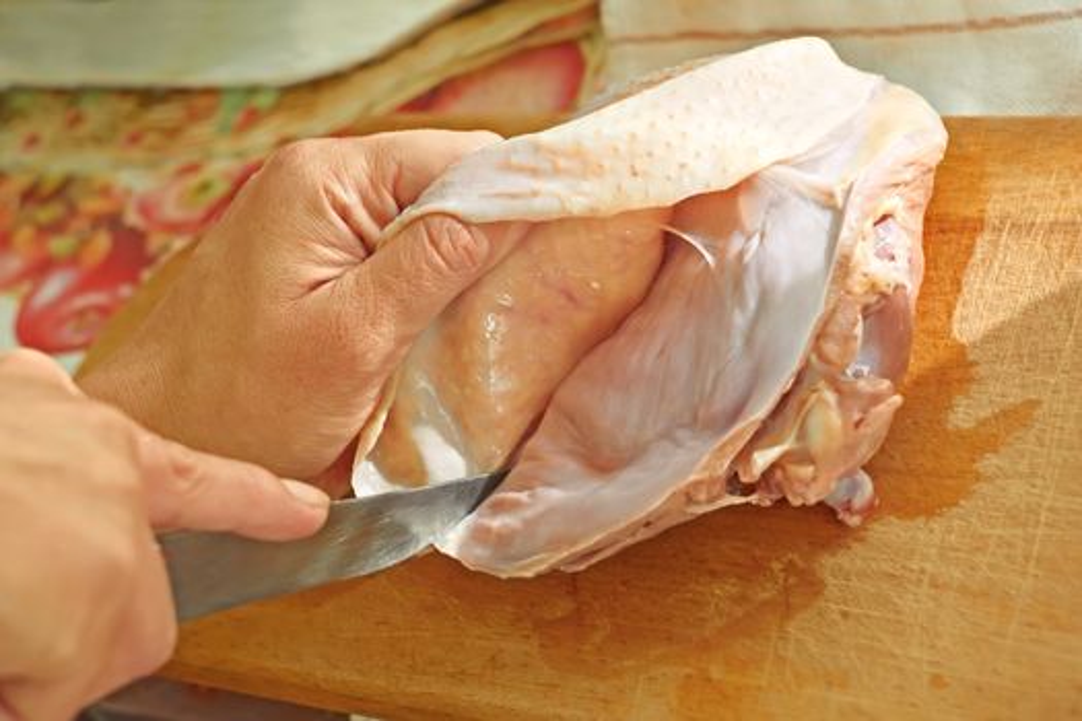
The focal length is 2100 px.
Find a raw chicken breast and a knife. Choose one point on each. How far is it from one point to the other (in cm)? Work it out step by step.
Raw chicken breast: at (677, 324), depth ≈ 60.8 cm
Knife: at (316, 555), depth ≈ 55.8 cm
Difference across the image ≈ 11.7 cm
Depth difference = 60.8 - 55.8 = 5.0 cm
Total distance = √(difference across the image² + depth difference²) = √(11.7² + 5.0²) = 12.7 cm
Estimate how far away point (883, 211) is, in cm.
59.6
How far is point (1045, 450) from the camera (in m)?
0.596
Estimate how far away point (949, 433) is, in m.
0.609
